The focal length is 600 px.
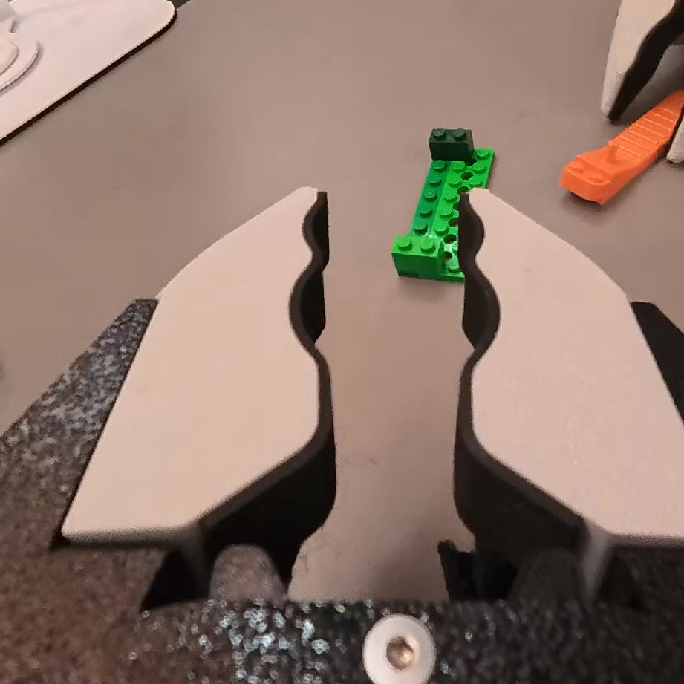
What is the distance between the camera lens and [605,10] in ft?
0.846

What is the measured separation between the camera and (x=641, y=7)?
7.46 inches

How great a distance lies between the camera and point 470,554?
157 mm

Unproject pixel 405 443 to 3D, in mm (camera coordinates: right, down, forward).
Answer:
(19, 26, 177)

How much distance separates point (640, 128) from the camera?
206 mm

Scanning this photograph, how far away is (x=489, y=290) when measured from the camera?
9.5 cm

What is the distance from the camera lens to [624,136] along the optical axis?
207mm

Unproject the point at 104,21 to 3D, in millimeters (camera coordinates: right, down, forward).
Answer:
(-153, -211, 374)

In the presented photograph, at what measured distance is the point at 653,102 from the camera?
219mm

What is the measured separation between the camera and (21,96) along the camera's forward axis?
0.340 meters

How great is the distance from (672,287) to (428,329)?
0.077 metres

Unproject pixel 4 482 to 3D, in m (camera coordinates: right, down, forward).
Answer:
(-0.037, 0.014, 0.074)

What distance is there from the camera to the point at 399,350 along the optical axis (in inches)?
7.58

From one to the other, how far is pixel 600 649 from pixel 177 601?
4.3 centimetres
